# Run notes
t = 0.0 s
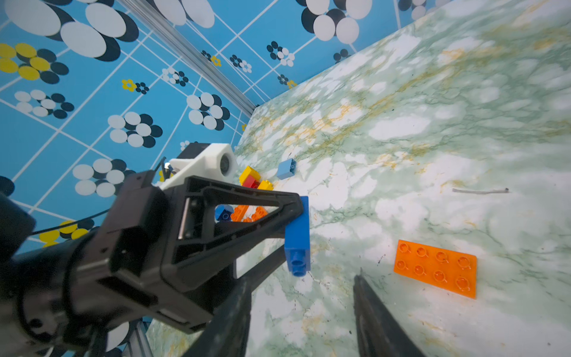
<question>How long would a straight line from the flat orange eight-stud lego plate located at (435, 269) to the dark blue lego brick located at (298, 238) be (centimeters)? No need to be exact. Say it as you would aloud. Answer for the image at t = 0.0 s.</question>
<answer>Fourteen centimetres</answer>
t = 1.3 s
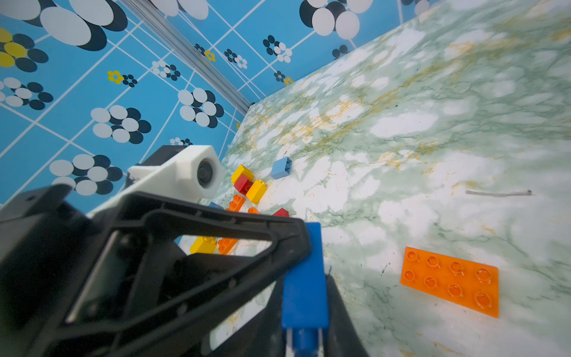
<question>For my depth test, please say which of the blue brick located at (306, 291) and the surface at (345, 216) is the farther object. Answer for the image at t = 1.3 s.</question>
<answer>The surface at (345, 216)</answer>
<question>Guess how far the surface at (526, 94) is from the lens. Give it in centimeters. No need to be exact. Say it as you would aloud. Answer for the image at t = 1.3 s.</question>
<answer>Twenty centimetres</answer>
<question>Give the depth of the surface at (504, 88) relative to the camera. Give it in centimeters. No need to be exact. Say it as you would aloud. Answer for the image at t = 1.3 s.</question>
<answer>Twenty-two centimetres</answer>
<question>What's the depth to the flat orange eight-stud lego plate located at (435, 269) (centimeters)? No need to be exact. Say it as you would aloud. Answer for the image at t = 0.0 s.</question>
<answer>Eighteen centimetres</answer>
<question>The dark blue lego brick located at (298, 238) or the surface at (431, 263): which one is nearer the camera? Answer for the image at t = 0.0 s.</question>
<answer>The dark blue lego brick located at (298, 238)</answer>
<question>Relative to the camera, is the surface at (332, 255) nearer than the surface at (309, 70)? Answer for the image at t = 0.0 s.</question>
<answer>Yes</answer>
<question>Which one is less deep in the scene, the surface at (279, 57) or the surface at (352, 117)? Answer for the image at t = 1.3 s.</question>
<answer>The surface at (352, 117)</answer>
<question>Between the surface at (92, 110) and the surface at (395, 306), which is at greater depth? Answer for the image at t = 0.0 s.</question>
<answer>The surface at (92, 110)</answer>
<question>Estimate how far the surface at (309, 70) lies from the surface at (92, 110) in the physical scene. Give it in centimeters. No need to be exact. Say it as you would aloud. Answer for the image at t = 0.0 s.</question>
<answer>Fifty-nine centimetres</answer>
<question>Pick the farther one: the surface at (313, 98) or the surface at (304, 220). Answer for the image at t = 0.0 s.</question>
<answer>The surface at (313, 98)</answer>
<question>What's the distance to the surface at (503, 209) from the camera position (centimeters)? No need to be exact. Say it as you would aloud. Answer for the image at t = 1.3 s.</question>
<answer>Seventeen centimetres</answer>
